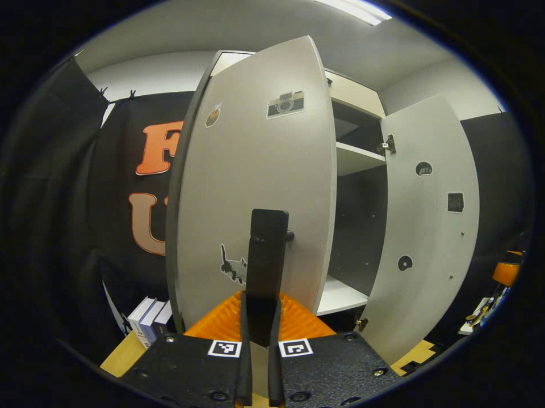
What's the distance to the spot at pixel (101, 199) from the camera position in inches? Number only. 24.1
If you measured straight from the spot at pixel (133, 281) to the spot at pixel (409, 245) with a ruler, what would you get in inches? Number only. 45.3
Estimate the distance between the camera and the spot at pixel (363, 315). Give it in inches. Number only. 15.6
Camera distance of the spot at pixel (121, 234) in inches? Number only. 25.6
Depth of the spot at pixel (129, 177) from the viewer in inches? Number only. 26.5
camera to the spot at pixel (409, 245) distance pls
Give it in inches. Number only. 13.0
please estimate depth for the spot at pixel (351, 170)
Give it in inches. Number only. 22.2
Depth reading at the spot at pixel (133, 281) in inches? Number only. 25.8
